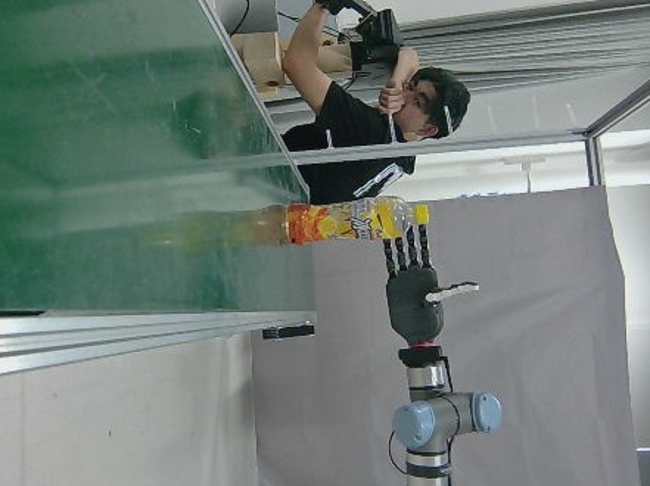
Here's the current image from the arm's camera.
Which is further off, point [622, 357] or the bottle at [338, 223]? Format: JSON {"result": "point [622, 357]"}
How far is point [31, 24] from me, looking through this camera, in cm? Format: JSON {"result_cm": 24.0}
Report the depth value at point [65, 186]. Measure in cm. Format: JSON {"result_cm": 26.4}
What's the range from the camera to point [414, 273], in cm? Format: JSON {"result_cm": 135.1}
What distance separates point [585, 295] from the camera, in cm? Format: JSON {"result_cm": 171.2}
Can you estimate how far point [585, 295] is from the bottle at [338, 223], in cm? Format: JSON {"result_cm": 84.4}
